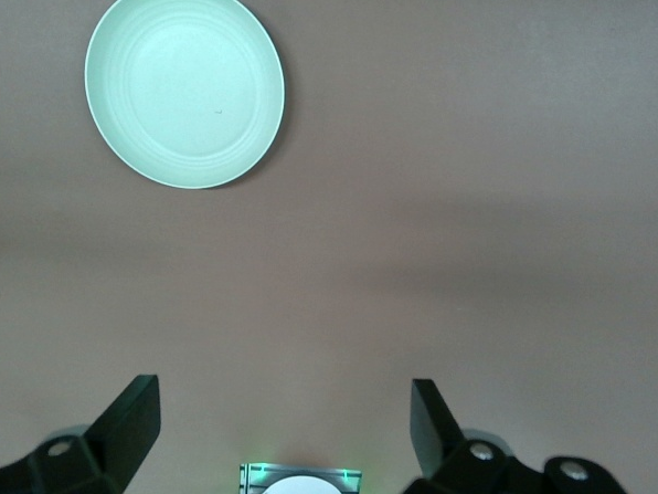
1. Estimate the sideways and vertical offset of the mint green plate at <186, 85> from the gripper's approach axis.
left by 14.1cm, then up by 19.0cm
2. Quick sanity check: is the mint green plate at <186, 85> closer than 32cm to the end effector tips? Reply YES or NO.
NO
